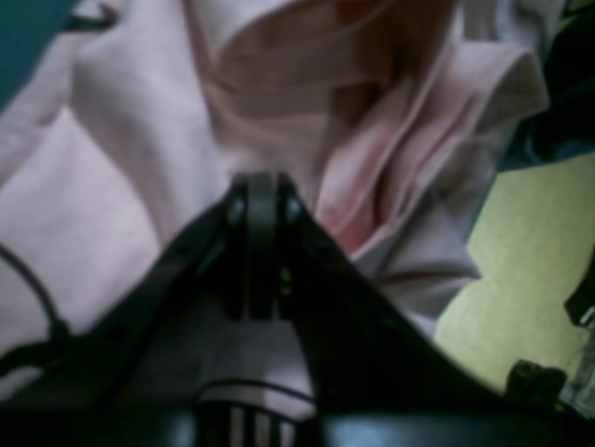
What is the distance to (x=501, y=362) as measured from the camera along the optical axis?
1.30m

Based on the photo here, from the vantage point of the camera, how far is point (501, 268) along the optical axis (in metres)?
1.31

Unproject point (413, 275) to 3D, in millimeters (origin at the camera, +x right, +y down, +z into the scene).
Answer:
(55, 25, 172)

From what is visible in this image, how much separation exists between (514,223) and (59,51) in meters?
1.50

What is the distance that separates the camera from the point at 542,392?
1281 mm

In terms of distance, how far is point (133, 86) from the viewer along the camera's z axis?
10.7cm

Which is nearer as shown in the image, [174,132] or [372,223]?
[174,132]

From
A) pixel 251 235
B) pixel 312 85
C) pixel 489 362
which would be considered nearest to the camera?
pixel 251 235

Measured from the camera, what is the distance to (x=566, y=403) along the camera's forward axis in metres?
1.40

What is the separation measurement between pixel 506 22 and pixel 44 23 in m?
0.23

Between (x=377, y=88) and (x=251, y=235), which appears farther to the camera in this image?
(x=377, y=88)

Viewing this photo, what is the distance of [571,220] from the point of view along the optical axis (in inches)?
57.83

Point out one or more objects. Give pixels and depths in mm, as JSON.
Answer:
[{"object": "T-shirt", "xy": [115, 122], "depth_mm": 110}]

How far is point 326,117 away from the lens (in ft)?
0.50

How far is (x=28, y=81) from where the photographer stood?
0.12m

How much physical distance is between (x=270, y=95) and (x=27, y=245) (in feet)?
0.33

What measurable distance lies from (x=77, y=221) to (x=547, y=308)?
167.1cm

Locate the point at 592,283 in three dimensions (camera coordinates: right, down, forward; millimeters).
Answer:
(1155, 239, 1462)
